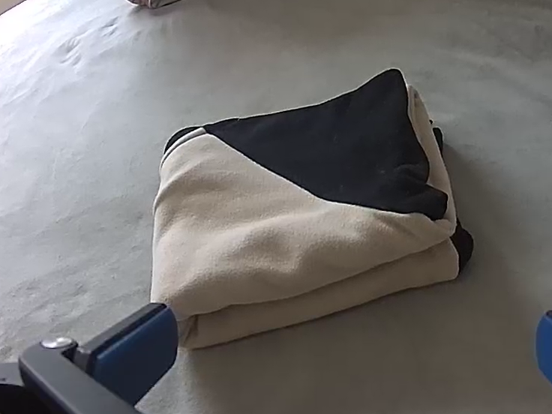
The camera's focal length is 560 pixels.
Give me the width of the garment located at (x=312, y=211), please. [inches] Approximately 7.9in.
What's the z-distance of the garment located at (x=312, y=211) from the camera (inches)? 13.3in, roughly.
